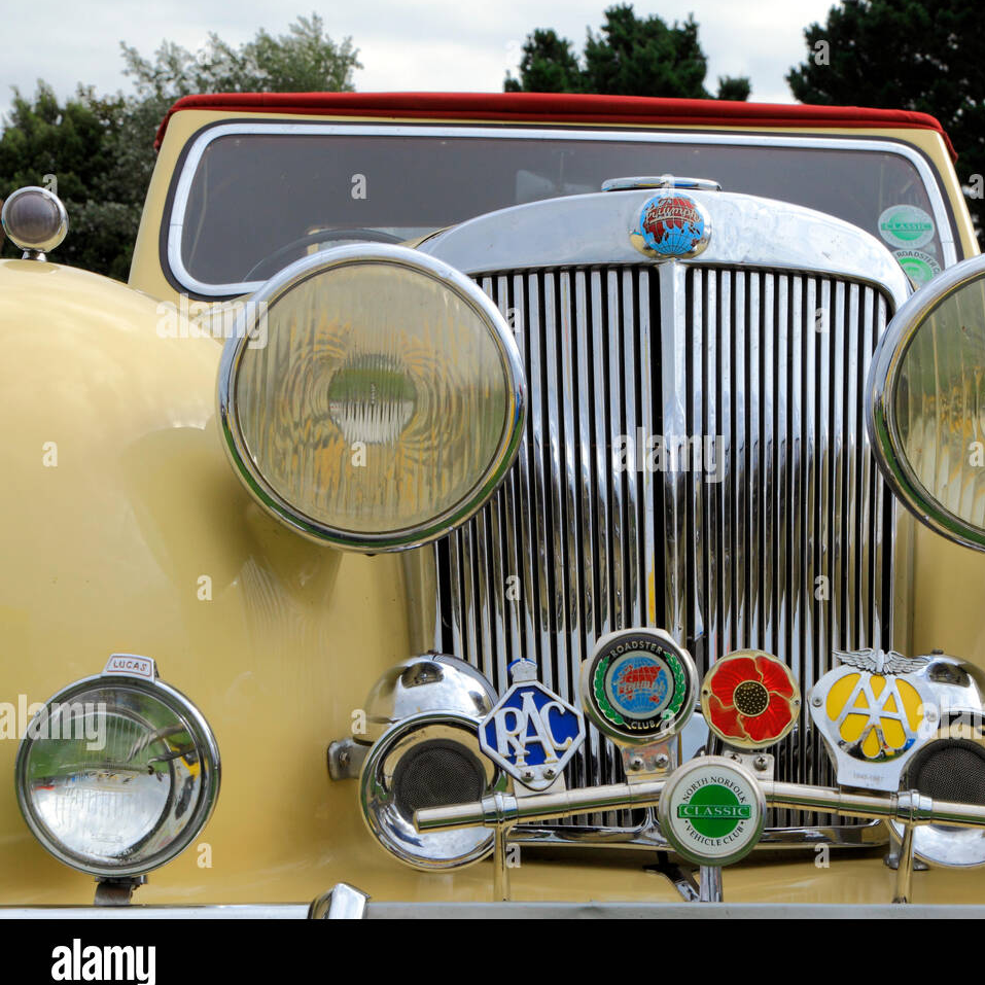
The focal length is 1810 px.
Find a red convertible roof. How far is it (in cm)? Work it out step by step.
Pixel: (562, 111)
Edge pixels: (174, 105), (944, 132)
Size in pixels = sqrt((944 - 174)^2 + (132 - 105)^2) = 770 px
Actual size ≈ 114.5 cm
Depth = focal length * actual size / size in pixels = 1810 * 114.5 / 770 = 269.1 cm
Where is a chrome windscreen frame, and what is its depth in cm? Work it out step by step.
Pixel: (512, 132)
Edge pixels: (174, 185), (923, 159)
Size in pixels = sqrt((923 - 174)^2 + (185 - 159)^2) = 749 px
Actual size ≈ 109.5 cm
Depth = focal length * actual size / size in pixels = 1810 * 109.5 / 749 = 264.6 cm
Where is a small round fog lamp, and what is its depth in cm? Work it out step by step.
Pixel: (116, 773)
Edge pixels: (88, 872), (151, 660)
Size in pixels = sqrt((151 - 88)^2 + (872 - 660)^2) = 221 px
Actual size ≈ 17.7 cm
Depth = focal length * actual size / size in pixels = 1810 * 17.7 / 221 = 145.0 cm
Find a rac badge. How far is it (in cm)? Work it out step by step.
Pixel: (531, 730)
Edge pixels: (518, 659), (540, 790)
Size in pixels = sqrt((540 - 518)^2 + (790 - 659)^2) = 133 px
Actual size ≈ 11.6 cm
Depth = focal length * actual size / size in pixels = 1810 * 11.6 / 133 = 157.9 cm
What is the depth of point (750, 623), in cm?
183.9
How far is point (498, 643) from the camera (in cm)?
184.4
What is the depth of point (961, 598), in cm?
184.4
